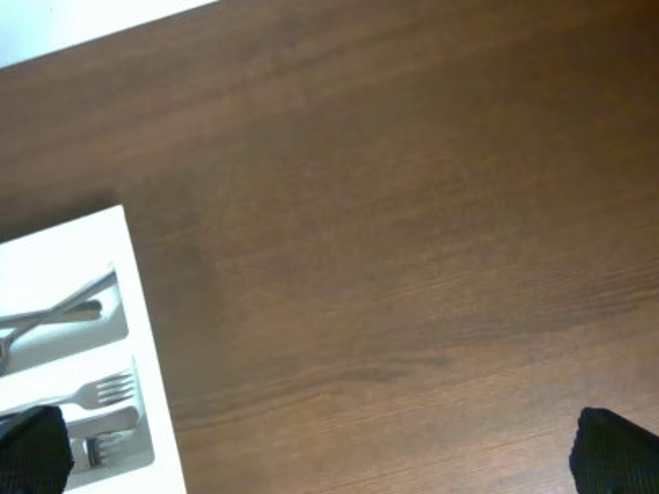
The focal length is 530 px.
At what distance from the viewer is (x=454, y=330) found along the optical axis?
46.2 cm

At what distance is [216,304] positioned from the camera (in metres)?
0.482

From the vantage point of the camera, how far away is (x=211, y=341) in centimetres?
47.4

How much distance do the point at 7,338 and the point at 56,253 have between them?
101 mm

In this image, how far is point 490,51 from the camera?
0.522 m

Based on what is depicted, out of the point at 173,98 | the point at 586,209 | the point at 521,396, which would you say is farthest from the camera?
the point at 173,98

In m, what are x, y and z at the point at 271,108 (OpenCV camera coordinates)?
(-0.058, -0.138, 0.524)

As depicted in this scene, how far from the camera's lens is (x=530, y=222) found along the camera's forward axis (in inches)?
18.85

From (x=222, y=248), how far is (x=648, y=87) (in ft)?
1.407

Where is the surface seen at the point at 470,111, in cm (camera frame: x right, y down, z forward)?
(13.5, -13.0, 50.8)

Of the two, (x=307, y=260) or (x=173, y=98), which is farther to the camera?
(x=173, y=98)

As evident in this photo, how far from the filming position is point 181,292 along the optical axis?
1.596 ft

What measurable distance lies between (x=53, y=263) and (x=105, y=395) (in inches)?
5.01

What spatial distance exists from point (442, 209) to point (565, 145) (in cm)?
12.9

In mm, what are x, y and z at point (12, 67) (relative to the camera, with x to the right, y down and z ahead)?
(-344, -195, 558)

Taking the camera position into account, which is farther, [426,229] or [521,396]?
[426,229]

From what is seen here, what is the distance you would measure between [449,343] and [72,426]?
339mm

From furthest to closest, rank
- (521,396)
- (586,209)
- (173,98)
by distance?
(173,98) → (586,209) → (521,396)

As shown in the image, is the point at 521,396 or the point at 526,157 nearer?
the point at 521,396

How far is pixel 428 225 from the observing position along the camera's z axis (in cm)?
48.5

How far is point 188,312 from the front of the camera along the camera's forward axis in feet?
1.580

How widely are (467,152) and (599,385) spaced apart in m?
0.231

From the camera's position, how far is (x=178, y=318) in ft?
1.578
